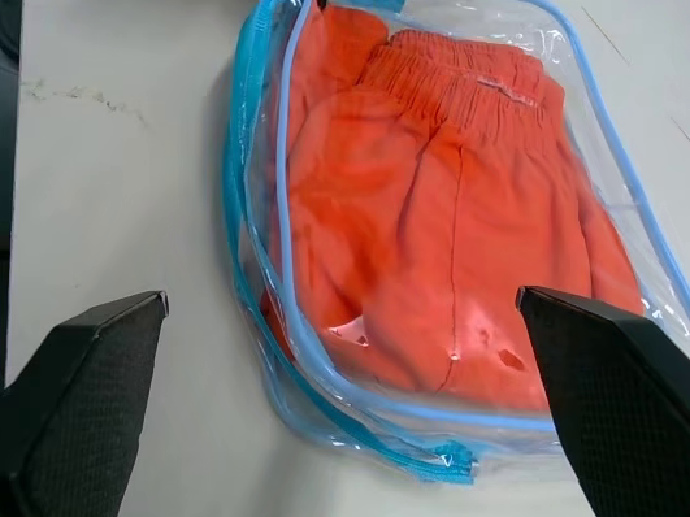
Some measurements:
Operator: How far is the point at (569,370) from where the picture was taken? Measure in centimeters. No need to be exact. Just the number.
Robot: 9
Operator: How far is the point at (469,299) from me, looking through this camera? Measure in centimeters. No need to be exact. Just the number.
Robot: 19
Operator: What distance separates the point at (69,185) from the camera? Measure in centimeters. No need to be exact. Just the number.
Robot: 20
Operator: Of the two, the point at (373,9) and the point at (73,60), which is closest to the camera?
Robot: point at (73,60)
